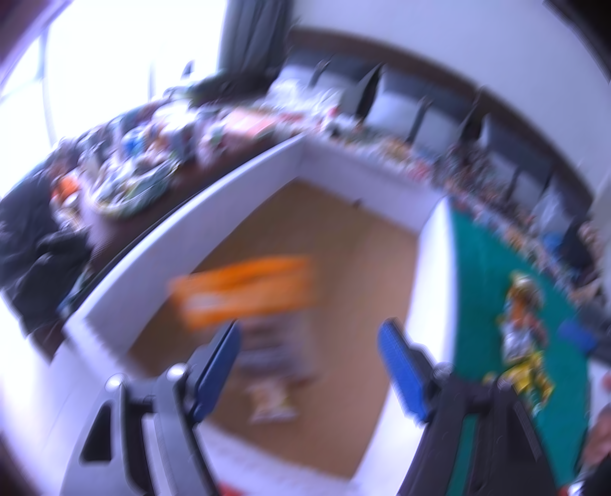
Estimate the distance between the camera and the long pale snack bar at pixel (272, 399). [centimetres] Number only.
19.2
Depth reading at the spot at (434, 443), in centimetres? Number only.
4.2
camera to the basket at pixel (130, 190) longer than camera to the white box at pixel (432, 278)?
yes
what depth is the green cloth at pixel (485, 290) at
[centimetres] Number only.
38.5
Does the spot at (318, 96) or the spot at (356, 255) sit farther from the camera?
spot at (318, 96)
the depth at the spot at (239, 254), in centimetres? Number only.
31.8
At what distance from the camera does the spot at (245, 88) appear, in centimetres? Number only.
122.3
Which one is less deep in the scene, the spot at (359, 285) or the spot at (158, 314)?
spot at (158, 314)
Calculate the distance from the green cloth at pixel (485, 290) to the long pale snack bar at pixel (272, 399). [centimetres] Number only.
45.2
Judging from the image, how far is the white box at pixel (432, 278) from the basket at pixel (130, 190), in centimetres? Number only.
62.6
